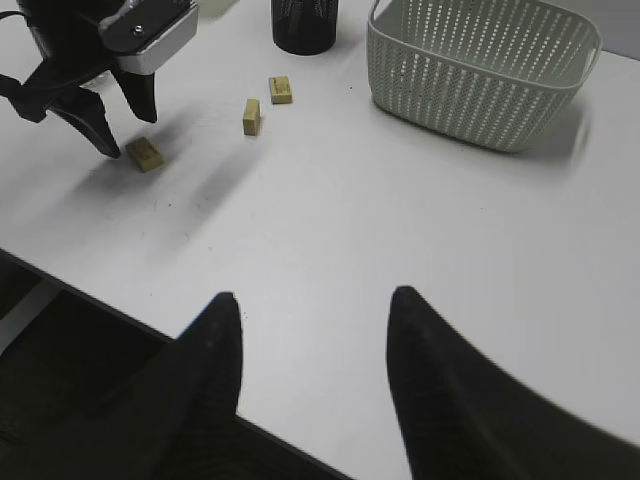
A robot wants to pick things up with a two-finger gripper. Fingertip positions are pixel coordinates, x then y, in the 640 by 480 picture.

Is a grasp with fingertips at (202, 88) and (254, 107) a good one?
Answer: No

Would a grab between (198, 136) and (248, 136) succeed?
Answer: No

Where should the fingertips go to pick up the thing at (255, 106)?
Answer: [[236, 119], [270, 123]]

